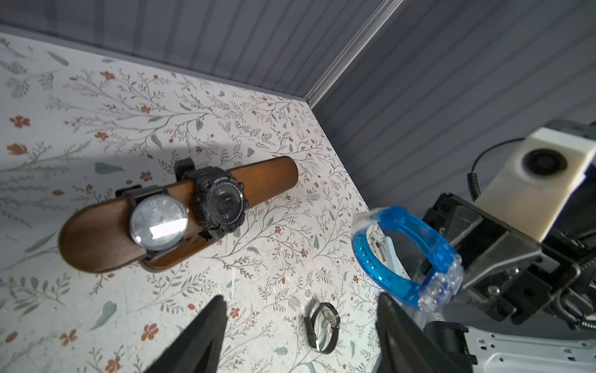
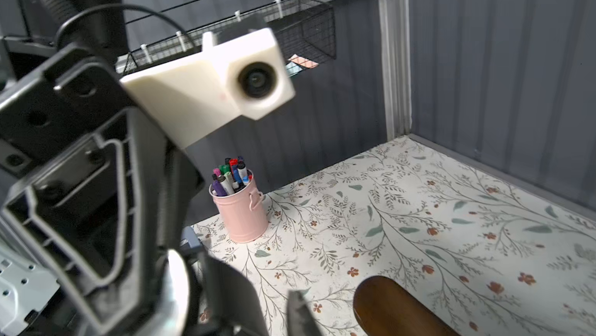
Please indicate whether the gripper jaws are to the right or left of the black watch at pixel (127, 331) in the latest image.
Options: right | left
right
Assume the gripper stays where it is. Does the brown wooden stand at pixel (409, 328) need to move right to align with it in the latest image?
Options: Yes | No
No
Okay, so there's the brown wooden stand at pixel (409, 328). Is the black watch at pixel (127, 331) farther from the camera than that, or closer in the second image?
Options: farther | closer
closer
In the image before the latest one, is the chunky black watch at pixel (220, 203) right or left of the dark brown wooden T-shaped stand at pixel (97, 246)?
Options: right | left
right
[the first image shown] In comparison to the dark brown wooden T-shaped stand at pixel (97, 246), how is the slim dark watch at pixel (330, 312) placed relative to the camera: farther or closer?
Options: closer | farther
farther
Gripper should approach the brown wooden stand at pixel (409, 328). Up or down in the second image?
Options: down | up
down
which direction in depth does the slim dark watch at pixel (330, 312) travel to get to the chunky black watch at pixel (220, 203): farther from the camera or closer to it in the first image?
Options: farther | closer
closer
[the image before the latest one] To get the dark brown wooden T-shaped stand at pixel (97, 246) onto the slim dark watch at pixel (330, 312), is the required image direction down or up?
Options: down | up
down
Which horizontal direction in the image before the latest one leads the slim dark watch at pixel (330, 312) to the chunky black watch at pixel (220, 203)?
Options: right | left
left
